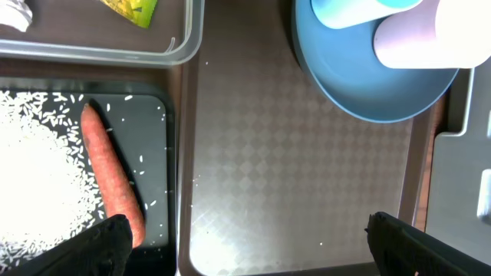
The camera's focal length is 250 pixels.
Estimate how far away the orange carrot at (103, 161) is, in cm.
22.3
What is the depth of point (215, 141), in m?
0.25
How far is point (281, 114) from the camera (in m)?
0.27
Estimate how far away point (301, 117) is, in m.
0.28
